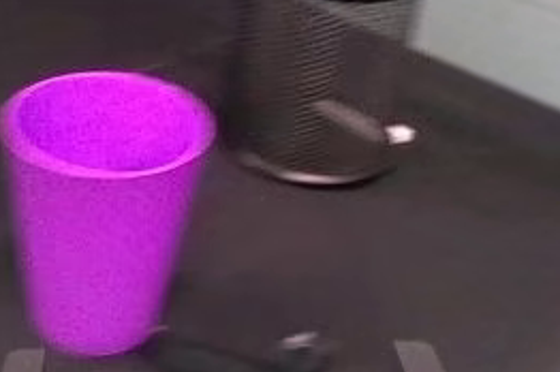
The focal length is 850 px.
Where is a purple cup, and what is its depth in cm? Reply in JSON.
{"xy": [105, 206], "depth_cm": 24.4}
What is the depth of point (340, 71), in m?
0.362
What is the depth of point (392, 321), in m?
0.318
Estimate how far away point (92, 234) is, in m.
0.251
